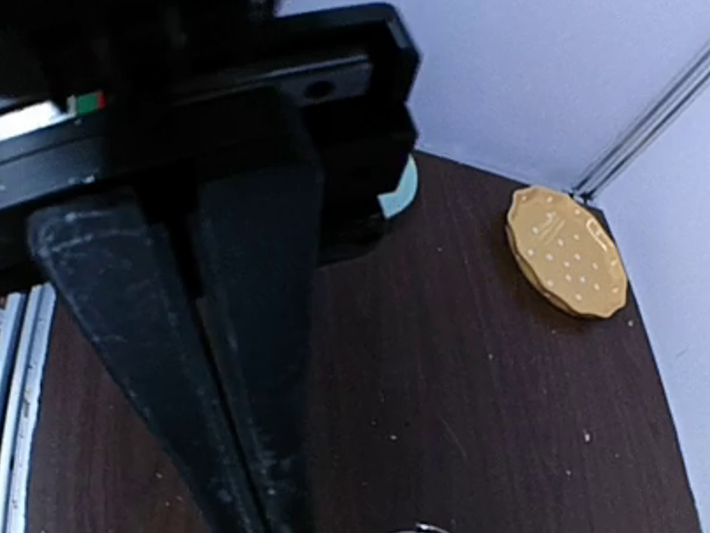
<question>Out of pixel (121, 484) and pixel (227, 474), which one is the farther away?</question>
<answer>Pixel (121, 484)</answer>
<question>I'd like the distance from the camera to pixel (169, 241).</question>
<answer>3.5 inches</answer>
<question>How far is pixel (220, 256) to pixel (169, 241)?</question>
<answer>0.3 inches</answer>
